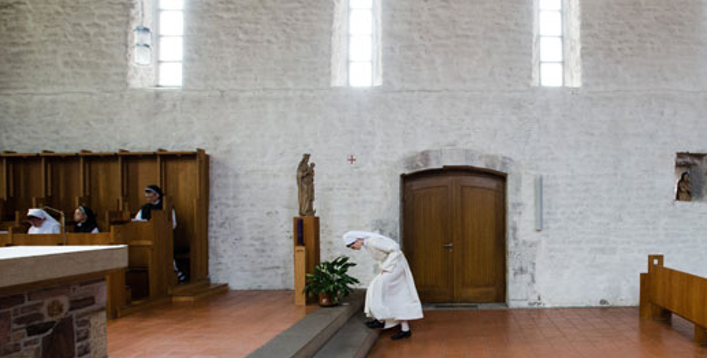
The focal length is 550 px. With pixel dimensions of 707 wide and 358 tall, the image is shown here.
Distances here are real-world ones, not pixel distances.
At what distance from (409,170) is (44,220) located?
5200 mm

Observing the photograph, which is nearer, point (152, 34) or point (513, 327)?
point (513, 327)

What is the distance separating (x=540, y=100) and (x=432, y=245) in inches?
114

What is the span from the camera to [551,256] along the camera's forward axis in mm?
8554

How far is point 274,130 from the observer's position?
8.85m

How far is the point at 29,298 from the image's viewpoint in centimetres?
388

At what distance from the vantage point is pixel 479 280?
8861mm

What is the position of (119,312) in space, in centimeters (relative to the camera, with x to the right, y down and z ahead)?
(-274, 156, 664)

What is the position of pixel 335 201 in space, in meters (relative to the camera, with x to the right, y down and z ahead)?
(-0.28, 0.36, 8.75)

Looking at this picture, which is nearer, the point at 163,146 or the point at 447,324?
the point at 447,324

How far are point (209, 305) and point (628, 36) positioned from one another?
7588 millimetres

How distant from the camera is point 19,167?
29.7ft

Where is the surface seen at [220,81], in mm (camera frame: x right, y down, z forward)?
(-2131, -1579, 8922)

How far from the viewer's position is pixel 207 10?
29.4 feet

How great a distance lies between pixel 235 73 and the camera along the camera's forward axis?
8907mm

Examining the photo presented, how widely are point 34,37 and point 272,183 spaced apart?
15.1 feet

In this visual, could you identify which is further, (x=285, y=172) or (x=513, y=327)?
(x=285, y=172)

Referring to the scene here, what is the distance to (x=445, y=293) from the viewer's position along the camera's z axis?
885 centimetres

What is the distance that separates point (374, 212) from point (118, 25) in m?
5.16

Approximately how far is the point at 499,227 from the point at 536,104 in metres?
2.07

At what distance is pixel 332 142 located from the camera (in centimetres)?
878
